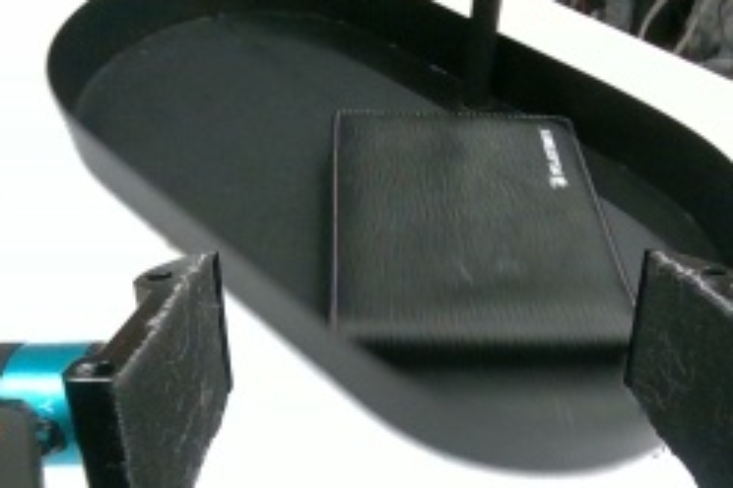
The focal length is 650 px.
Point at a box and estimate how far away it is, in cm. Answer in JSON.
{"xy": [468, 220], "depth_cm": 21.8}
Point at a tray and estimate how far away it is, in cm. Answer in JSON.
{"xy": [447, 427], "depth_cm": 17.1}
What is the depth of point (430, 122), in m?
0.25
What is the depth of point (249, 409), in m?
0.19
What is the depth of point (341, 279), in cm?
20.2
